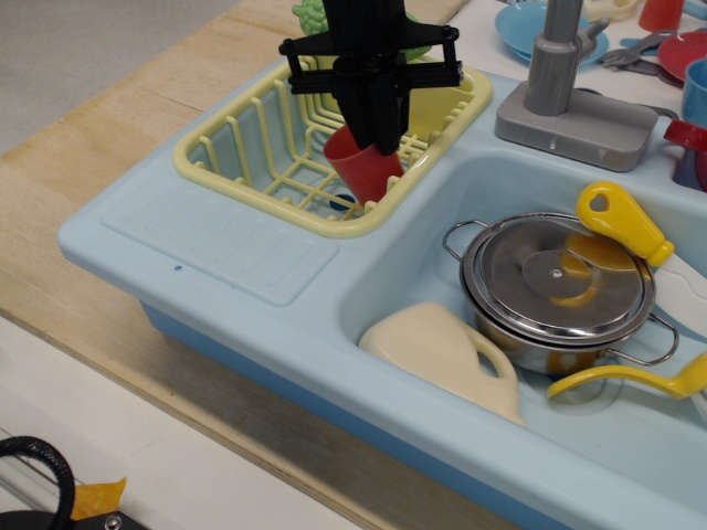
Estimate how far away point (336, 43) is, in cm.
35.8
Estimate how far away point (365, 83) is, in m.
0.38
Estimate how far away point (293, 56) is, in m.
0.38
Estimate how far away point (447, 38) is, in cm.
34.3
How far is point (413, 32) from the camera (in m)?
0.36
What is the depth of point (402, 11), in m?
0.37
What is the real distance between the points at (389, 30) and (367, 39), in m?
0.01
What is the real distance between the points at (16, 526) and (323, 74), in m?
0.27
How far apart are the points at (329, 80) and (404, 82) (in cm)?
4.5
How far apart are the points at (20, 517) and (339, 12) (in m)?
0.27
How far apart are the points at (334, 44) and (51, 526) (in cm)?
26.5
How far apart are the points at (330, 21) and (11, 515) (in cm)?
27.1
